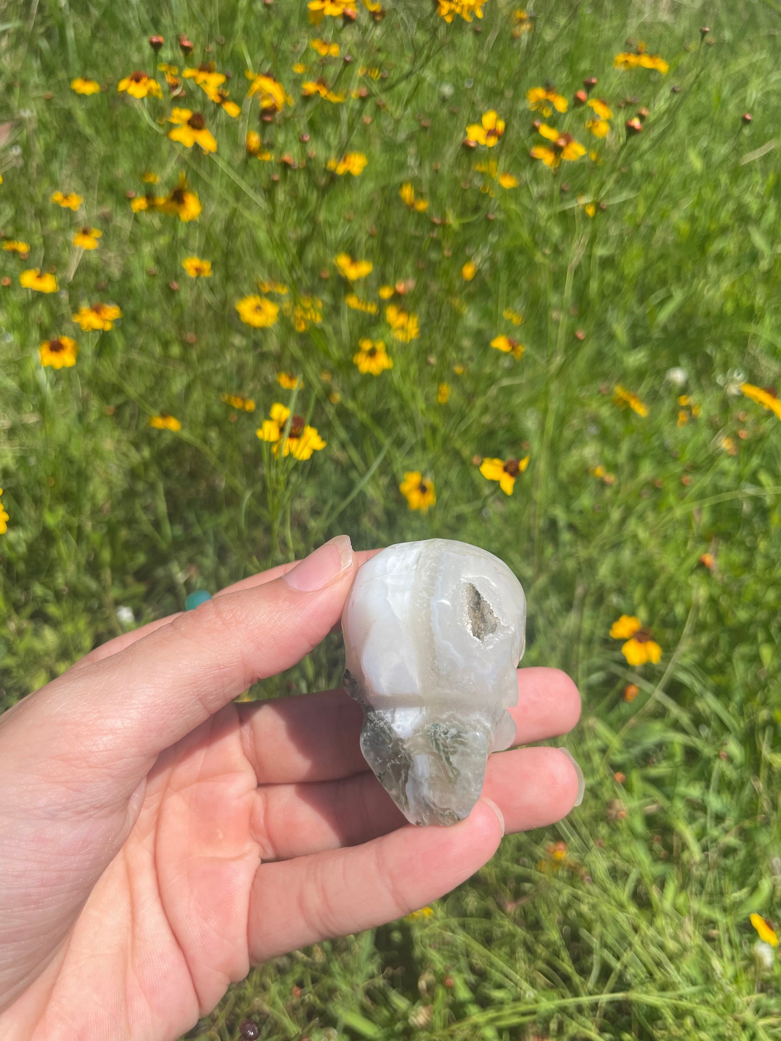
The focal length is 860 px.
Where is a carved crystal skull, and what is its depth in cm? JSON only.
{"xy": [433, 671], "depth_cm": 17.9}
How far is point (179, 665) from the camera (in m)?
0.17
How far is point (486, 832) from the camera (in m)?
0.19
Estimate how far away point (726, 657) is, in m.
0.25
